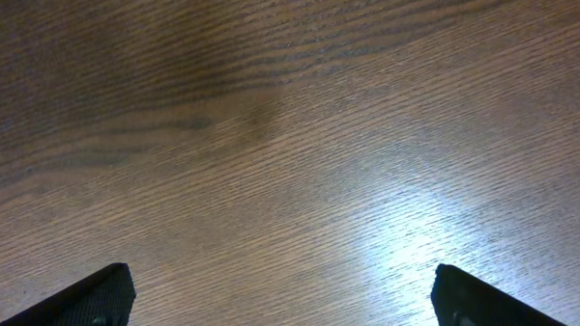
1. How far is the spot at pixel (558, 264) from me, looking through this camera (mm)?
195 mm
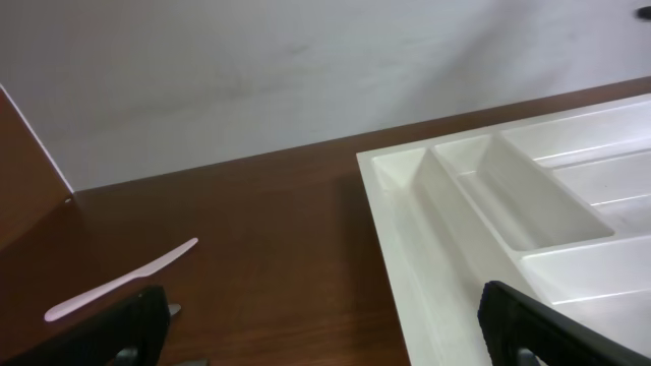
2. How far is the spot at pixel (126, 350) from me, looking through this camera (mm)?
79 mm
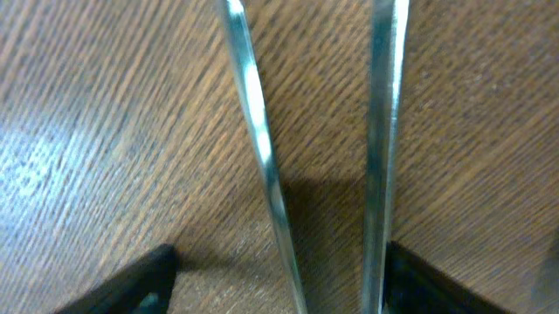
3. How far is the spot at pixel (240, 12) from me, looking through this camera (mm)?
67 mm
